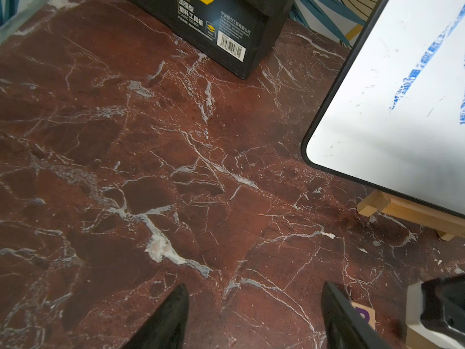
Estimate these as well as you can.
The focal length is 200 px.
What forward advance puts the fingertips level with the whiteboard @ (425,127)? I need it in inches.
5.3 inches.
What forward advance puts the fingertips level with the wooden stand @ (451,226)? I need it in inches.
5.5 inches.
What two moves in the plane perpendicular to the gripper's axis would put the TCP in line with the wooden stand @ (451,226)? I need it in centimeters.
Right 25.2 centimeters, then down 7.9 centimeters.
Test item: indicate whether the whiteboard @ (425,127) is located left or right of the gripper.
Right.
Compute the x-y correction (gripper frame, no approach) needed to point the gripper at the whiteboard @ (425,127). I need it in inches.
Right 6.7 inches, then up 1.6 inches.
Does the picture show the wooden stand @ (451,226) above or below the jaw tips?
Above.
